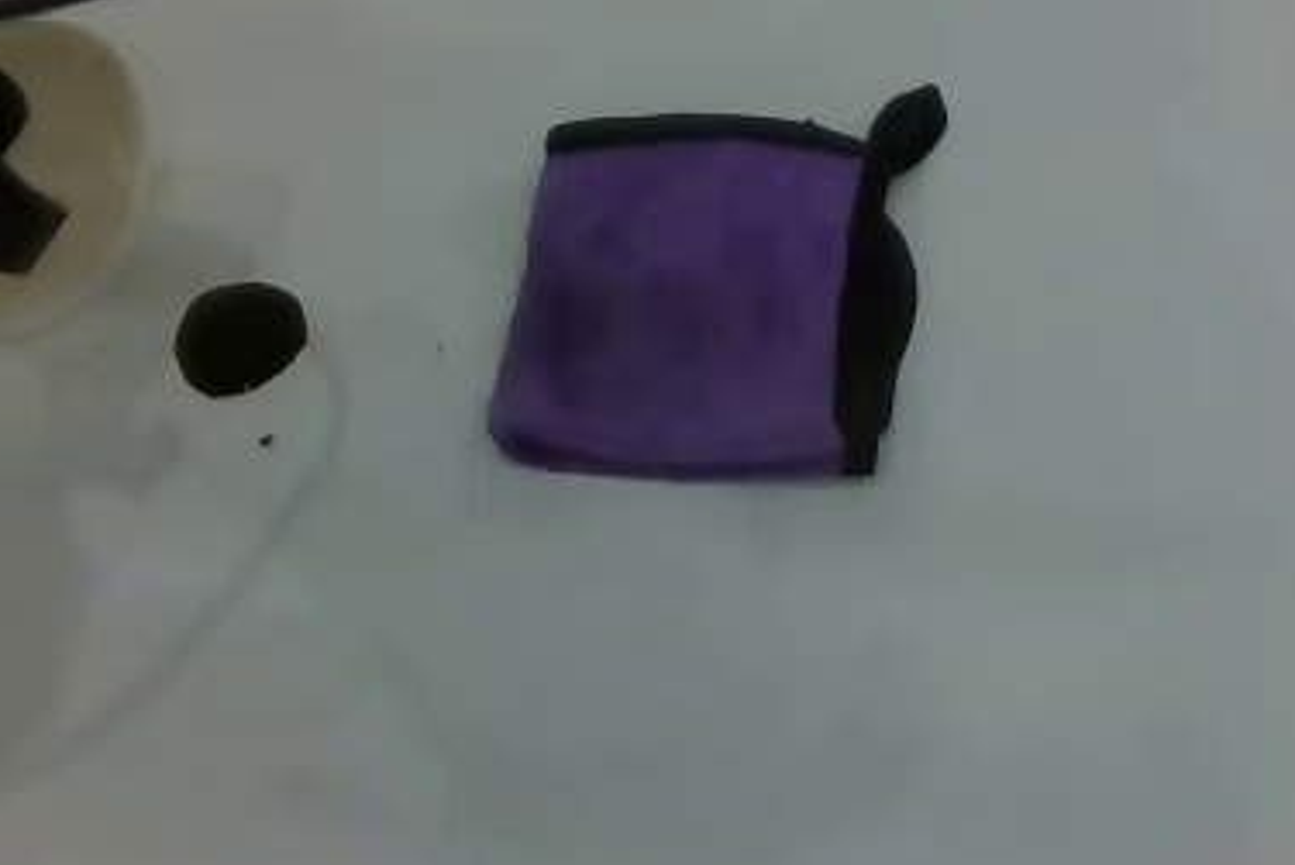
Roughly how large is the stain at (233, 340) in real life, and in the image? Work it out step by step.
Real size ≈ 3.8 cm
Edge pixels: (175, 352), (304, 326)
Size in pixels = √((304 − 175)² + (352 − 326)²) = 132 px
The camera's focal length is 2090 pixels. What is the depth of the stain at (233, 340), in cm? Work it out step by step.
Depth = focal length × real size ÷ size in pixels = 2090 × 3.8 ÷ 132 = 60.2 cm
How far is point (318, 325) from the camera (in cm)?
61.2
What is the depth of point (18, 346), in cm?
61.5
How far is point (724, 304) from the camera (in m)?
0.595
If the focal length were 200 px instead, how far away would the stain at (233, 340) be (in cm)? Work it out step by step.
Depth = focal length × real size ÷ size in pixels = 200 × 3.8 ÷ 132 = 5.8 cm
